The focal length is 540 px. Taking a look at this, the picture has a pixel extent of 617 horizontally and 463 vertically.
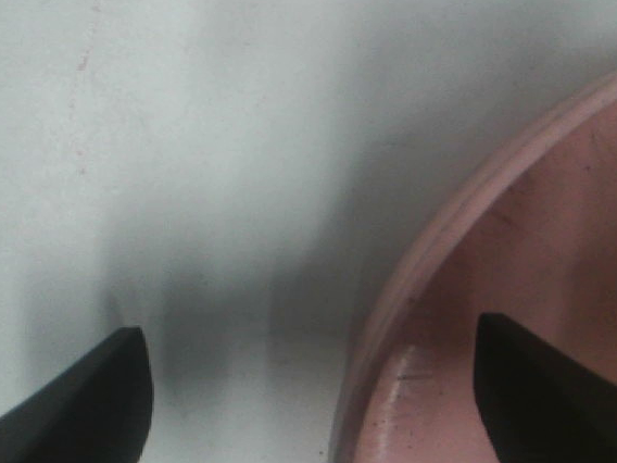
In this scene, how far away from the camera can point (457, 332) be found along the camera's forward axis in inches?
4.83

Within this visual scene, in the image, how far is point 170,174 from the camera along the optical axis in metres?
0.11

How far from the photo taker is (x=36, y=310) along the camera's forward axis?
11.5cm

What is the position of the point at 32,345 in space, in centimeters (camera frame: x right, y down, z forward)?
(-5.9, 2.4, 11.7)

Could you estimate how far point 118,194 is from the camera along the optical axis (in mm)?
111

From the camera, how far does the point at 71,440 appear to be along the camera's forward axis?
0.09 m

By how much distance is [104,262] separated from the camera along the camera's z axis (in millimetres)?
115

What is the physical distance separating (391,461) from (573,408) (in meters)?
0.05

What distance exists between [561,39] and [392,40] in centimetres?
3.6

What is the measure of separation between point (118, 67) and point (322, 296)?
0.06m

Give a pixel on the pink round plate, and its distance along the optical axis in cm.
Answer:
[564, 248], 12.1 cm

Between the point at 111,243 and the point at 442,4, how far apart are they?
0.08 m

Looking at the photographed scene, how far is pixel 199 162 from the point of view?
112 mm

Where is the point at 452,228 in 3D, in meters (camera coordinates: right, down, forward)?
(0.031, -0.001, 0.117)

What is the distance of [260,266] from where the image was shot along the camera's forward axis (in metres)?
0.12
